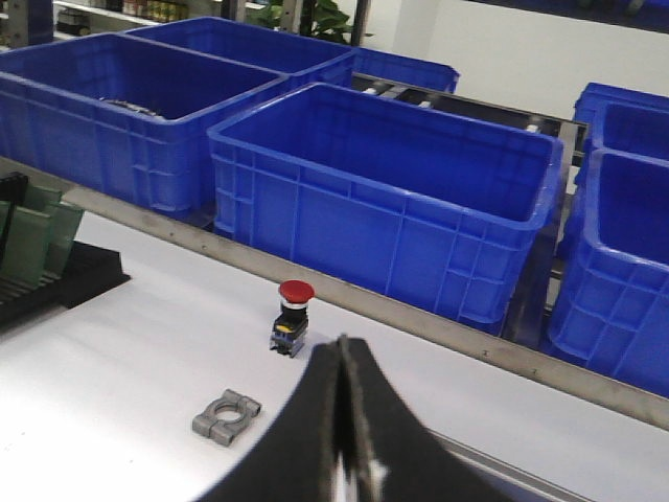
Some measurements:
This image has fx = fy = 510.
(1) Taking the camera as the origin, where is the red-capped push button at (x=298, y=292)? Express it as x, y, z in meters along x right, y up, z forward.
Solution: (-0.035, -0.056, 0.543)
